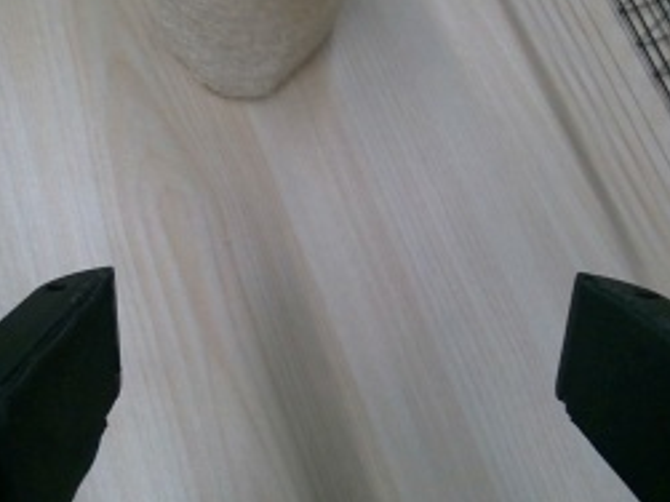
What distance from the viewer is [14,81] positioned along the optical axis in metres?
0.194

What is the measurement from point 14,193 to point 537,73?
0.606 feet

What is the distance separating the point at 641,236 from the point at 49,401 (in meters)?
0.191

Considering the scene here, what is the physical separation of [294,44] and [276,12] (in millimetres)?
21

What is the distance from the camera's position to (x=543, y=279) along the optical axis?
19.5 cm

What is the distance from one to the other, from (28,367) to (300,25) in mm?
132

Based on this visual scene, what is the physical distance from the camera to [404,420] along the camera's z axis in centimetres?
18.1

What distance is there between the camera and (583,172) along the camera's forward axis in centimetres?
20.4

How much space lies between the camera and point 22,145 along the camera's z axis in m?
0.189

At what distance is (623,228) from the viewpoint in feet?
0.660

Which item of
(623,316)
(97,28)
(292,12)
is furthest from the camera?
(97,28)

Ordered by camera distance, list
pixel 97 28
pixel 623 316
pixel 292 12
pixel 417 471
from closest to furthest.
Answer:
pixel 623 316 → pixel 292 12 → pixel 417 471 → pixel 97 28

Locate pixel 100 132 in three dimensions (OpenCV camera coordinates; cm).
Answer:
(-8.0, -4.1, 19.2)

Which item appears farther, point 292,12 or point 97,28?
point 97,28

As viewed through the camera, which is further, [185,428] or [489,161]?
[489,161]

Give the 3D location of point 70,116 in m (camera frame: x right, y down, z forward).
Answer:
(-0.091, -0.047, 0.192)

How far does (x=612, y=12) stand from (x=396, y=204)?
109mm

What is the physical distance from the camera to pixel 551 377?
188mm

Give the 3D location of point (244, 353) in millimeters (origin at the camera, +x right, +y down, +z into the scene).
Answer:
(-29, 32, 181)

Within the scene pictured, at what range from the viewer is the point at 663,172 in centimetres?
20.7

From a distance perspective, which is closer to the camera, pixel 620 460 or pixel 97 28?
pixel 620 460

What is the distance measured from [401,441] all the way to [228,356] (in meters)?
0.059

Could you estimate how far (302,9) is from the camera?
0.525 ft
